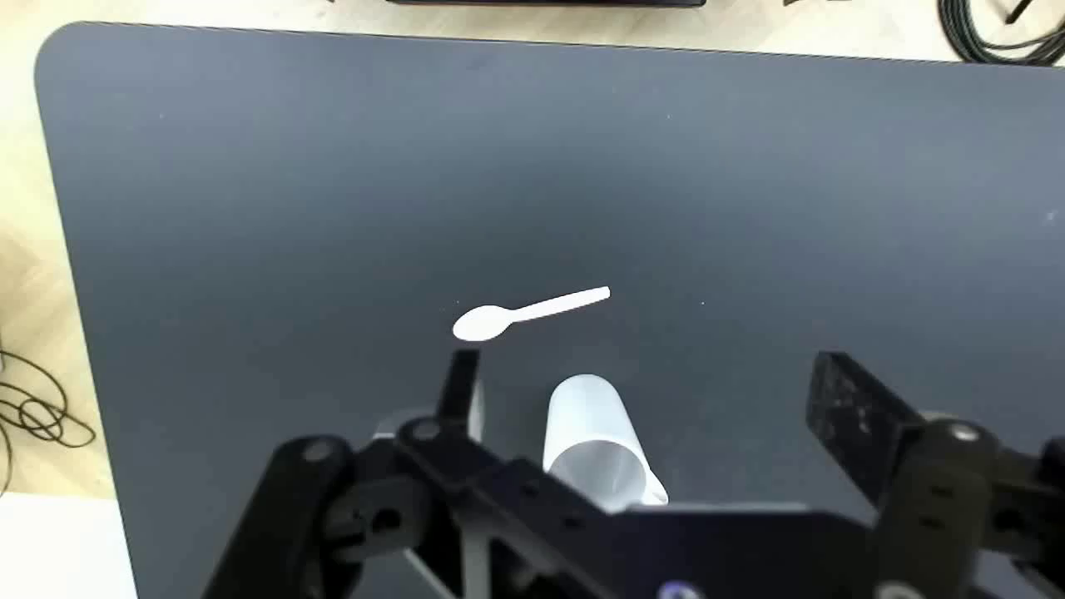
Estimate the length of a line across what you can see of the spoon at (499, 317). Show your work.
True size ≈ 12.5 cm
Edge pixels: (453, 333), (582, 290)
Apparent size = √((582 − 453)² + (333 − 290)²) = 136 px
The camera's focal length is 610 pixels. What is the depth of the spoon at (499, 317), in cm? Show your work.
Depth = focal length × true size / apparent size = 610 × 12.5 / 136 = 56.1 cm
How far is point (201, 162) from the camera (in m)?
0.53
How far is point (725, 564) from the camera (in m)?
0.09
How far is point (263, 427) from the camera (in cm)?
61.0
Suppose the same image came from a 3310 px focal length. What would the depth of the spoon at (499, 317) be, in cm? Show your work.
Depth = focal length × true size / apparent size = 3310 × 12.5 / 136 = 304.2 cm
